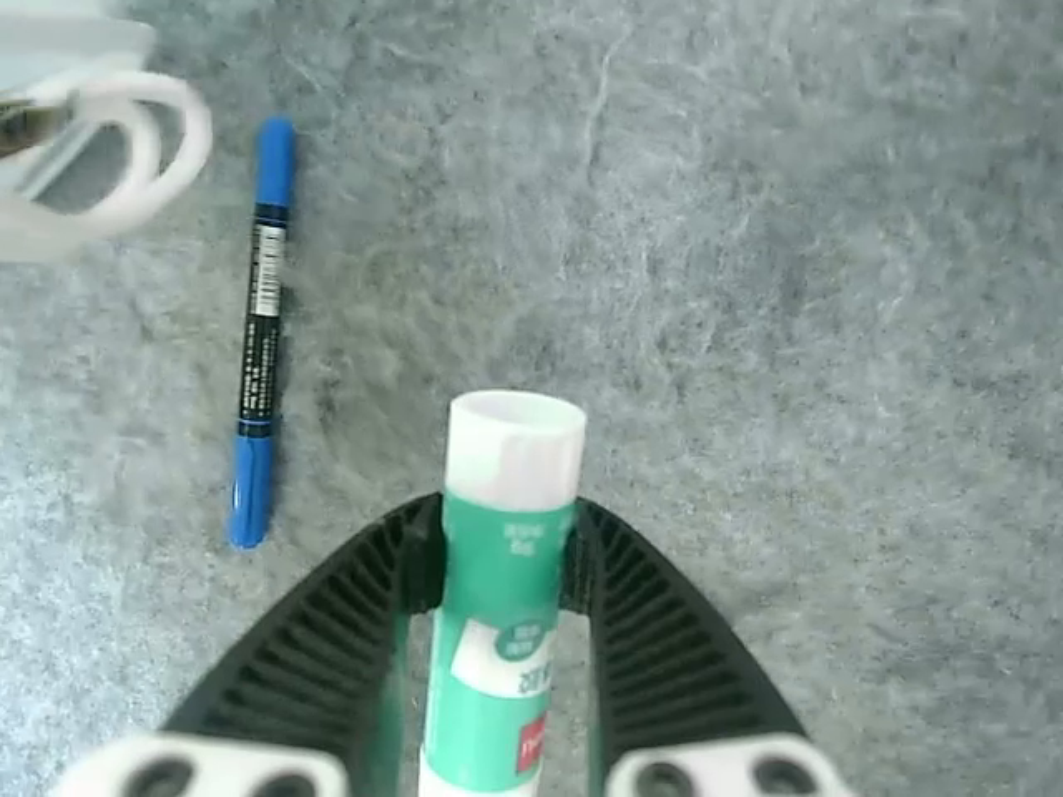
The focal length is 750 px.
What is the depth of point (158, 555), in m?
0.273
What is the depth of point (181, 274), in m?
0.252
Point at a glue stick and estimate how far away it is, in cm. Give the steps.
Position in the image: (495, 598)
Edges: (444, 591), (558, 601)
Size in the image = √((558 − 444)² + (601 − 591)²) = 114 px
Real size ≈ 1.9 cm
Distance from the camera = focal length × real size ÷ size in the image = 750 × 1.9 ÷ 114 = 12.5 cm
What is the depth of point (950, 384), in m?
0.230
